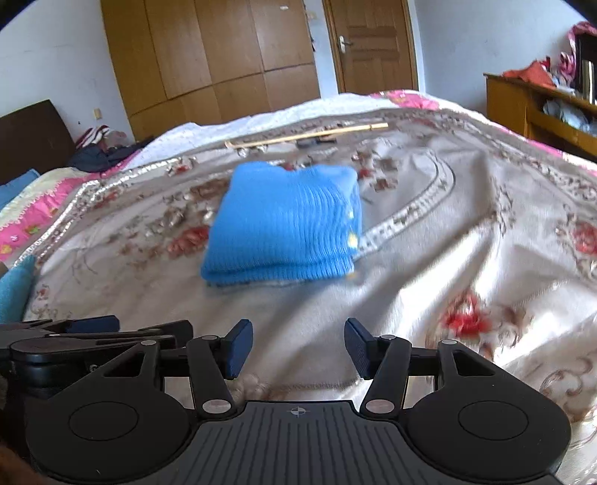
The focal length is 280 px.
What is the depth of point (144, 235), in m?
0.413
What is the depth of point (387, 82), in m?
2.380
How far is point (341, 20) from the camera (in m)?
1.956
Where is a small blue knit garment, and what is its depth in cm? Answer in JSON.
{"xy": [283, 224], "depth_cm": 29.0}
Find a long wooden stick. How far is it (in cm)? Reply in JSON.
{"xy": [376, 125], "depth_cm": 60.9}
